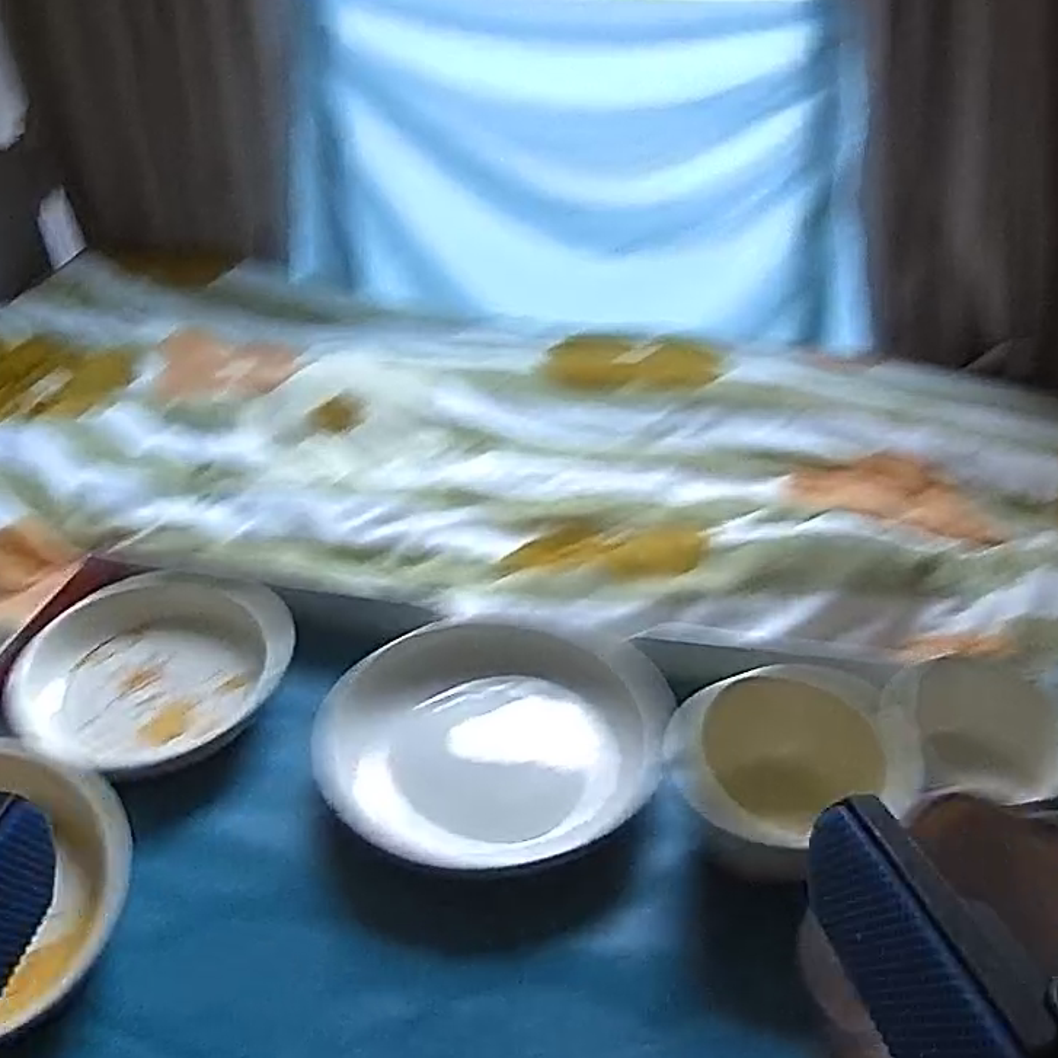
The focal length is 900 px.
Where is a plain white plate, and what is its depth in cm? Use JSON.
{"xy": [478, 741], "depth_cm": 48.0}
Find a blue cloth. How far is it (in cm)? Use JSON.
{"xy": [542, 150], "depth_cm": 151.1}
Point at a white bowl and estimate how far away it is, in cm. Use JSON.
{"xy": [80, 806], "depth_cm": 42.5}
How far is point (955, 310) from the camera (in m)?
1.30
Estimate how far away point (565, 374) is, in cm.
123.3
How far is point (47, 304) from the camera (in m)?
1.45
